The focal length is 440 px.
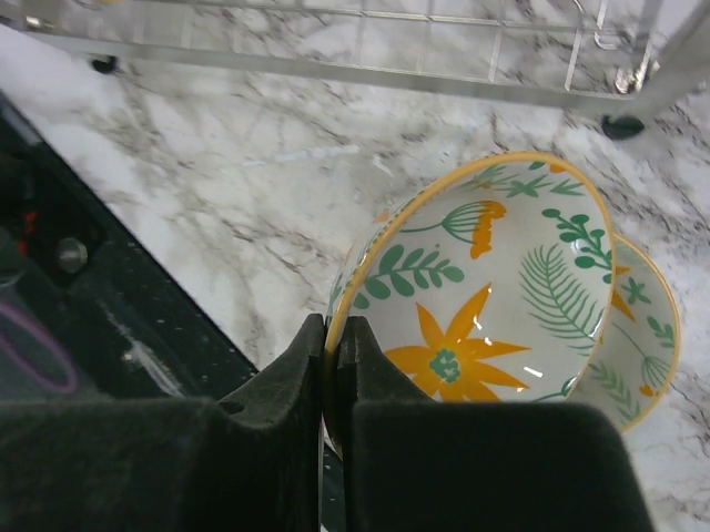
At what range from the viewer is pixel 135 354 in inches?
14.33

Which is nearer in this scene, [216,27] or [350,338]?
[350,338]

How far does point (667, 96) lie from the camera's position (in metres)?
0.20

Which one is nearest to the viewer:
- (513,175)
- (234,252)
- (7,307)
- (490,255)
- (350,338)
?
(350,338)

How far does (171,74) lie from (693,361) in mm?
405

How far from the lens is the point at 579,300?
181mm

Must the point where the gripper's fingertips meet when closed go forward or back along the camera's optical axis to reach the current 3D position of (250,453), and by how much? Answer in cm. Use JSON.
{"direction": "back", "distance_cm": 10.6}

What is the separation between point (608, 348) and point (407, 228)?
149mm

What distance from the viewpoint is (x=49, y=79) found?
14.56 inches

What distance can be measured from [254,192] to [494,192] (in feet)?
0.68

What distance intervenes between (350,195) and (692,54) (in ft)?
0.64

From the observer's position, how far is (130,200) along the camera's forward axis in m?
0.36

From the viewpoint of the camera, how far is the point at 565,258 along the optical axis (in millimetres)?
178

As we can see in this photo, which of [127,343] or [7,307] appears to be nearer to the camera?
[127,343]

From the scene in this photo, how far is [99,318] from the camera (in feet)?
1.22

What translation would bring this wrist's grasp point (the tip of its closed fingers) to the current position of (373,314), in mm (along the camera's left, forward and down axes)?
(-13, 13, -1)

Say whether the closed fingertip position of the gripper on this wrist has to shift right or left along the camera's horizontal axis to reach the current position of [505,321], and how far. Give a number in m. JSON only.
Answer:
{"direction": "right", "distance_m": 0.070}

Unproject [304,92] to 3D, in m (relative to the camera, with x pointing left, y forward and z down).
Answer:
(0.037, 0.305, -0.123)

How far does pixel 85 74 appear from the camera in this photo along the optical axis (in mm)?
358

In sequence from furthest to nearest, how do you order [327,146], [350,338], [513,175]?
1. [327,146]
2. [513,175]
3. [350,338]

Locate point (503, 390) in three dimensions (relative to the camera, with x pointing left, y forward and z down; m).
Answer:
(-0.062, 0.184, 0.052)

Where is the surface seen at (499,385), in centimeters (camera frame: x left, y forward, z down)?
(-6.1, 18.5, 5.0)

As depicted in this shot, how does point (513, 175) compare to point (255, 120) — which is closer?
point (513, 175)

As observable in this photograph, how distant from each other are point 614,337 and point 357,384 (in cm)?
20.0

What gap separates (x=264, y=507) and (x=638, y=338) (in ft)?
0.76

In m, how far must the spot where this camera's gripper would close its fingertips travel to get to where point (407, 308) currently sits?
0.04

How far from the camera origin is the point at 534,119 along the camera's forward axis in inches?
10.44
